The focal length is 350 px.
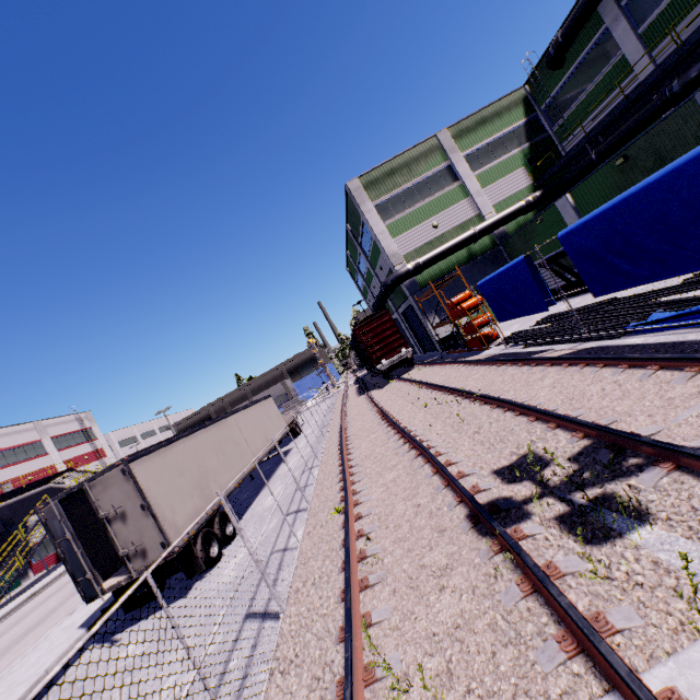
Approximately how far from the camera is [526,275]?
1136cm

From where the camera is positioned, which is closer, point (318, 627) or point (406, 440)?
point (318, 627)

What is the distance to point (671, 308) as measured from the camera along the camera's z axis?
28.8 ft

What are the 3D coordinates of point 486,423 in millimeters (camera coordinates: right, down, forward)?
(3179, 1724, 8172)

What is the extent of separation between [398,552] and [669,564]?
3.17 m

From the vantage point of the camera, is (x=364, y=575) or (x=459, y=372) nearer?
(x=364, y=575)

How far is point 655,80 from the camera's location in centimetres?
1823

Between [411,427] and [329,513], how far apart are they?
13.9ft

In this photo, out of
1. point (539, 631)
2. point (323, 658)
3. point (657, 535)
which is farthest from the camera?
point (323, 658)

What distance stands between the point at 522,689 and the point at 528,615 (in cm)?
63

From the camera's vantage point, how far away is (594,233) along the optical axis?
816 cm

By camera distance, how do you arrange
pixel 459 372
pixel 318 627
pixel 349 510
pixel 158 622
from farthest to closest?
pixel 459 372
pixel 158 622
pixel 349 510
pixel 318 627

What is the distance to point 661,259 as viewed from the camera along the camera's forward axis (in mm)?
7031

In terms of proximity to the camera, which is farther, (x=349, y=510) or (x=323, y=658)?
(x=349, y=510)

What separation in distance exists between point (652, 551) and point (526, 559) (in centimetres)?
111

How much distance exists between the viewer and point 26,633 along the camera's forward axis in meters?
13.9

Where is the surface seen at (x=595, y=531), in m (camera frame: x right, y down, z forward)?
(2.68, 1.98, 3.82)

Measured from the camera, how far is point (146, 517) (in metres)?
9.06

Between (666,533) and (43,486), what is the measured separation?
5165 cm

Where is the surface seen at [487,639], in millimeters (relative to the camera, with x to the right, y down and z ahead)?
(1262, 2660, 3219)

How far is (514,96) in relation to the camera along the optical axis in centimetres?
2759

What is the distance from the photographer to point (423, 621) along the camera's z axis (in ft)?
12.4

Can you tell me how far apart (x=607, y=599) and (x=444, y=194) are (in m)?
28.6
